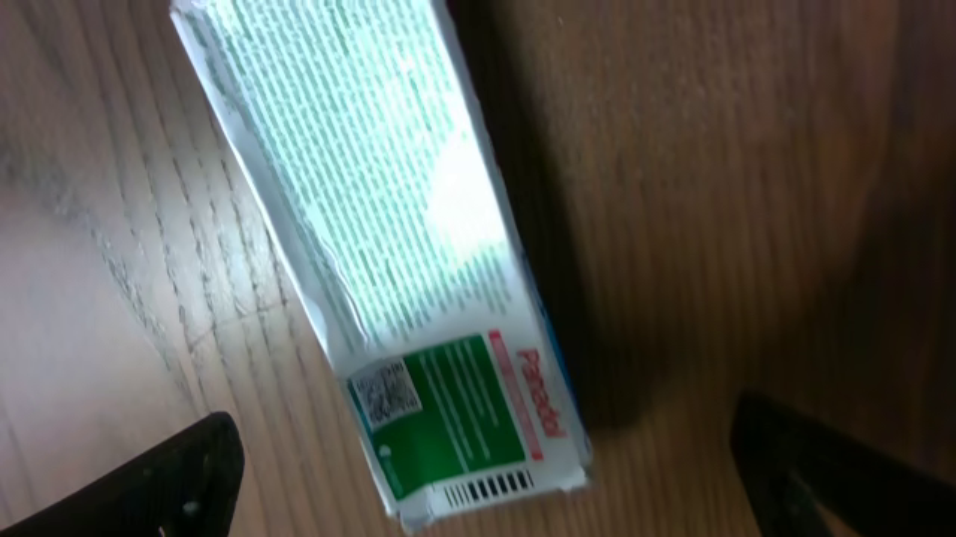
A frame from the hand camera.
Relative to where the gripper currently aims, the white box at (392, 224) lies 2 centimetres to the left and 4 centimetres up.
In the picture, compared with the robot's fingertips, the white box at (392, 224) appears higher.
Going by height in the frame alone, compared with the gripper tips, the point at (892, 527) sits lower.
